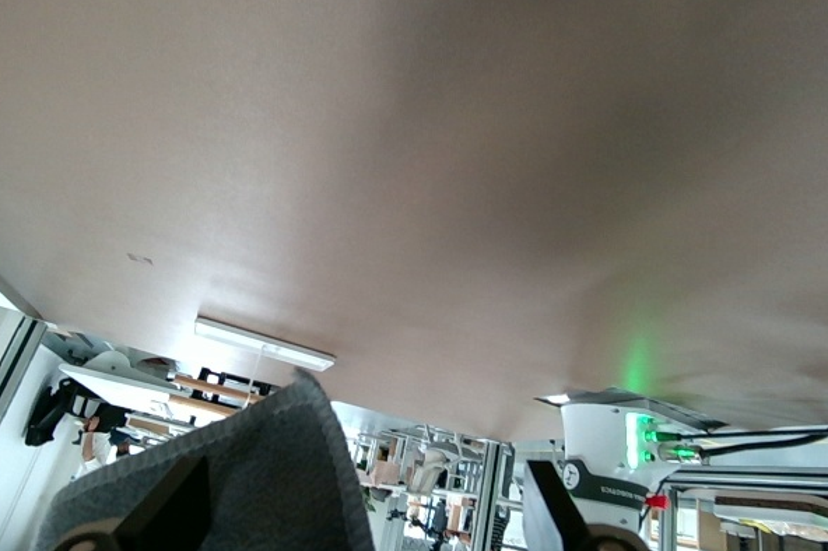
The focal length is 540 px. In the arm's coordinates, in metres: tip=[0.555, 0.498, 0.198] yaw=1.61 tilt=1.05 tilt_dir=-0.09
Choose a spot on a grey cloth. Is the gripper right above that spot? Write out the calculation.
Grey cloth: pixel (287, 543)
Where the gripper would land: (372, 470)
Error right in the picture ≈ -0.019 m
Error up in the picture ≈ 0.000 m
Picture right, in the arm's axes = (cos(yaw), sin(yaw)) = (cos(1.61), sin(1.61)) = (-0.039, 0.999)
Picture up, in the arm's axes = (-sin(yaw), cos(yaw)) = (-0.999, -0.039)
Move = error right × picture right + error up × picture up = -0.019 × (-0.039, 0.999) + 0.000 × (-0.999, -0.039) = (0.001, -0.019) m
Goal = tip + move = (0.555, 0.498) + (0.001, -0.019) = (0.556, 0.479) m
Distance to move = √(0.001² + (-0.019)²) = 0.019 m
Lined up (within 0.02 m)? 0.019 < 0.02, so yes
